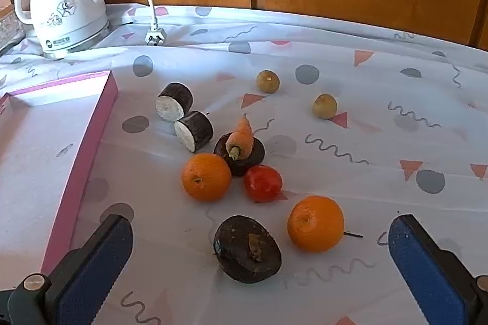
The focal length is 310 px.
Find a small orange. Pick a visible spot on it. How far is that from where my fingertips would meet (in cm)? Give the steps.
Where the fingertips would meet: at (262, 209), depth ≈ 12.9 cm
Small orange: at (316, 224), depth ≈ 20.0 cm
Ahead = object depth − fingertip depth = 20.0 − 12.9 = 7.1 cm
Right of the fingertips ≈ 3.6 cm
Down from the fingertips ≈ 3.1 cm
Total distance = √(ahead² + right² + down²) = √(7.1² + 3.6² + 3.1²) = 8.5 cm
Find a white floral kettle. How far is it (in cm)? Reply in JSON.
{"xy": [67, 8], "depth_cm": 43.9}
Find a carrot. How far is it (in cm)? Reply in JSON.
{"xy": [239, 143], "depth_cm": 24.6}
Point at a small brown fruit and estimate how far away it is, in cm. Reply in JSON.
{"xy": [324, 106], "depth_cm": 32.6}
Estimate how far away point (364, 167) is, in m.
0.278
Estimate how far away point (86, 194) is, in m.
0.246
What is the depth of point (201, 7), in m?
0.515
